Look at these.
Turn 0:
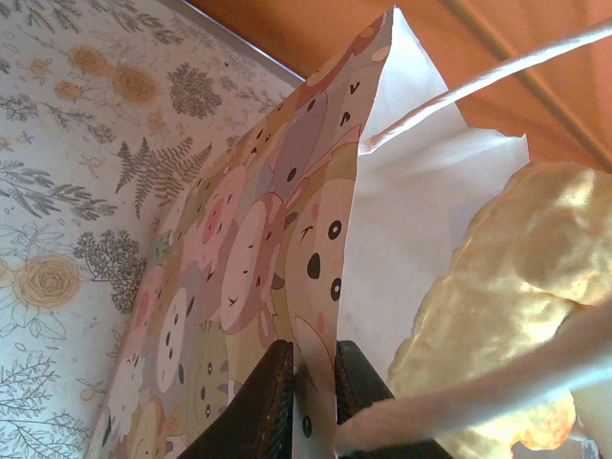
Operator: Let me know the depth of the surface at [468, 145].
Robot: The surface at [468, 145] sits about 18 cm away.
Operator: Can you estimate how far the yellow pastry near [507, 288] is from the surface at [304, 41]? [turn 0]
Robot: I get 45 cm.
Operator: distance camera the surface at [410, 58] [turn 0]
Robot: That's 14 cm.
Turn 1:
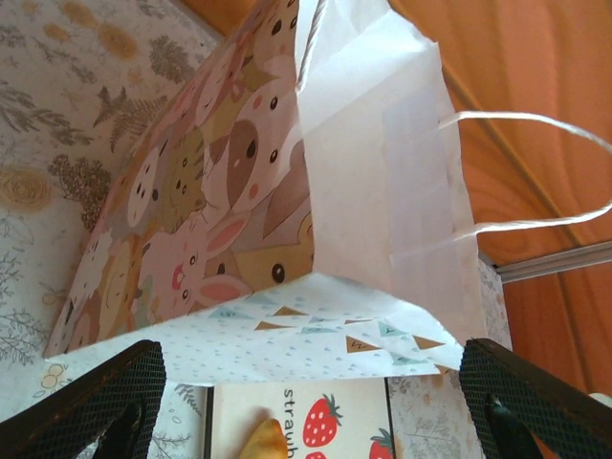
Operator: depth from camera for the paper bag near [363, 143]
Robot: It's roughly 27 cm from the lens.
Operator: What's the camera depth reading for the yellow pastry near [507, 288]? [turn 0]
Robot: Roughly 11 cm from the viewpoint.
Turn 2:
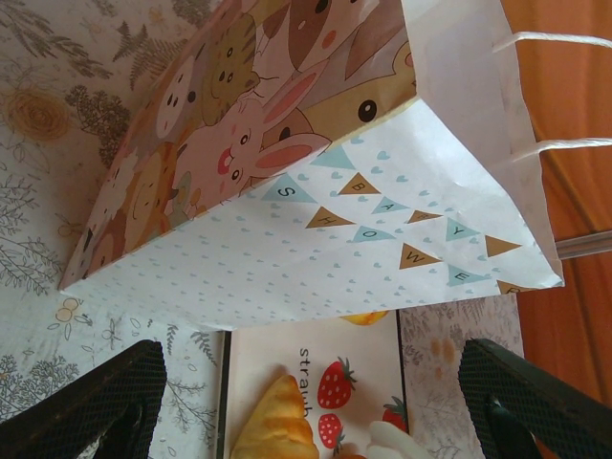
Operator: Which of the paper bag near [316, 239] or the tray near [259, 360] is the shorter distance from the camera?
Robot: That's the paper bag.
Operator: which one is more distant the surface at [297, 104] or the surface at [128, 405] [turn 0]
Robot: The surface at [128, 405] lies farther out.
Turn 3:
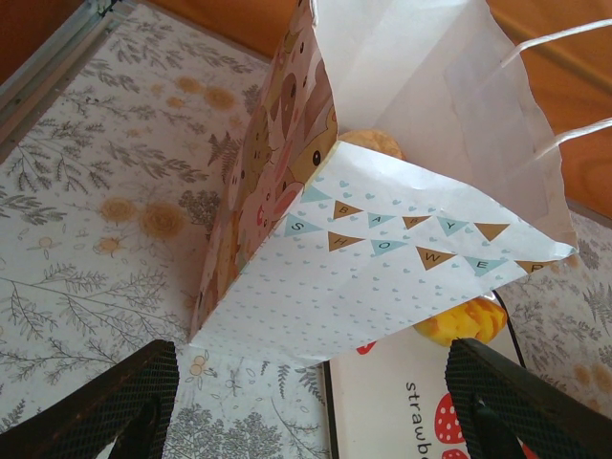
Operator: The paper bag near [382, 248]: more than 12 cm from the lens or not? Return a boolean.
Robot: true
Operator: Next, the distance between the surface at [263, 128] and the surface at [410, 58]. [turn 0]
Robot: My estimate is 8 cm.
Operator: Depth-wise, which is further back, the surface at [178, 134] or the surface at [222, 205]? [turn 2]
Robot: The surface at [178, 134] sits farther back.
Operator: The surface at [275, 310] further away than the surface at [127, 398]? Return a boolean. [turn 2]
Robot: true
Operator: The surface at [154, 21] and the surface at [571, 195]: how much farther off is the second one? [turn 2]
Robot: Roughly 41 cm farther from the camera.
